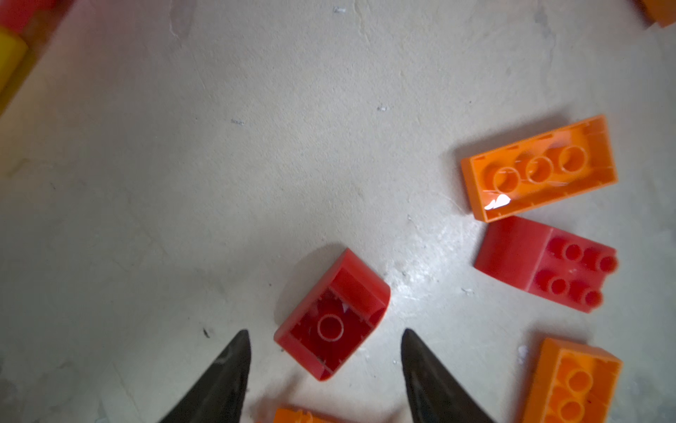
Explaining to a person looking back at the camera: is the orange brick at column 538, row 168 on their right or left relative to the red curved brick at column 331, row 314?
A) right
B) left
B
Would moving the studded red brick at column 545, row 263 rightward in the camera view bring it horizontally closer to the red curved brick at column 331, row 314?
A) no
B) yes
A
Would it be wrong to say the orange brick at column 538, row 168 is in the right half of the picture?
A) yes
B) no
B
